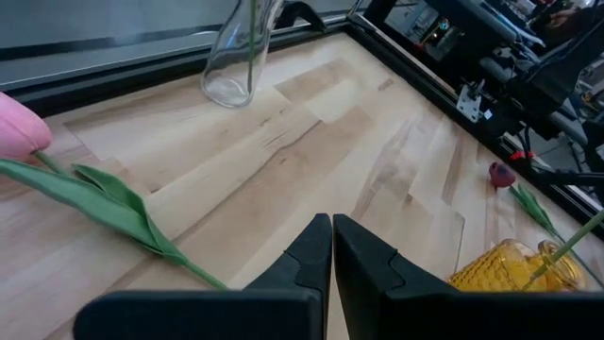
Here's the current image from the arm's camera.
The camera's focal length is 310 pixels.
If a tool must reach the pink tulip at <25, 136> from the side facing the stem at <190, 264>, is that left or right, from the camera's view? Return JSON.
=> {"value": "right"}
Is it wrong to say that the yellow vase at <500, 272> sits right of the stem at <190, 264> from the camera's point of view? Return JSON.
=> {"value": "no"}
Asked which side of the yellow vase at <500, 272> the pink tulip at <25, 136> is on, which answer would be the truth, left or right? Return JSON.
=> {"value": "left"}
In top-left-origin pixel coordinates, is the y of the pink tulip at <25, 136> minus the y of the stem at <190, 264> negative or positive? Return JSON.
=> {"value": "negative"}
